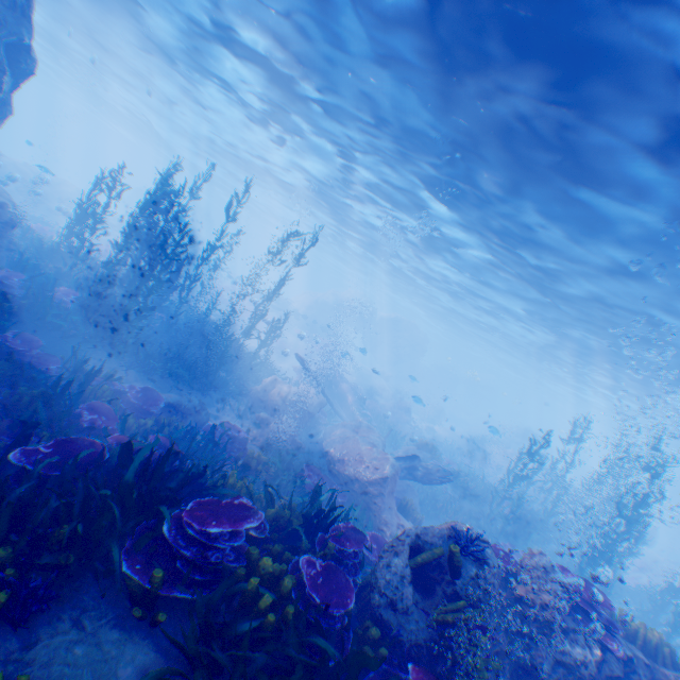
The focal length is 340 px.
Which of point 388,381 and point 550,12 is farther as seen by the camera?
point 388,381

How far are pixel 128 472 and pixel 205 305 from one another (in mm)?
26146

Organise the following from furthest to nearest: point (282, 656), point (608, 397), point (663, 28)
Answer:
point (608, 397), point (663, 28), point (282, 656)

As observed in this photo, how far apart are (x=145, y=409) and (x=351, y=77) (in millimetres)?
12805

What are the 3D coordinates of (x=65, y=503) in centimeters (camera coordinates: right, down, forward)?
(-336, 200, 416)

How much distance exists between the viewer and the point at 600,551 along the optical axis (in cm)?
1275

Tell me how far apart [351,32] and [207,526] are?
503 inches

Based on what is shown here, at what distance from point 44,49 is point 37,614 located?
50.2 meters

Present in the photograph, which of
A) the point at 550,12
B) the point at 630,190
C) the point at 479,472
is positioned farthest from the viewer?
the point at 479,472

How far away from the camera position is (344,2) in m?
9.09

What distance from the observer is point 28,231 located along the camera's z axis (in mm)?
16094

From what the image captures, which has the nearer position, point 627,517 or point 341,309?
point 627,517

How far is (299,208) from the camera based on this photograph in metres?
34.8

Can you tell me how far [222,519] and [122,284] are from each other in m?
12.4

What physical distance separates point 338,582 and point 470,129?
41.0 feet

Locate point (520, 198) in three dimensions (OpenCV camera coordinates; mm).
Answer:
(6696, -5274, 12641)

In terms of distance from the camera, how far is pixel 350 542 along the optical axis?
5684mm

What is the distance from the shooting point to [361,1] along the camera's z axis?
8.78 m

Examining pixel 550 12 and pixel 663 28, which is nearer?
pixel 663 28

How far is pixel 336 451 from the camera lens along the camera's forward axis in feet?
43.5

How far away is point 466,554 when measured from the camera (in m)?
5.43

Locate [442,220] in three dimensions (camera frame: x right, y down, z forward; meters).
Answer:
(5.48, -6.39, 18.19)

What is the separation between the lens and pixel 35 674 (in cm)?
306
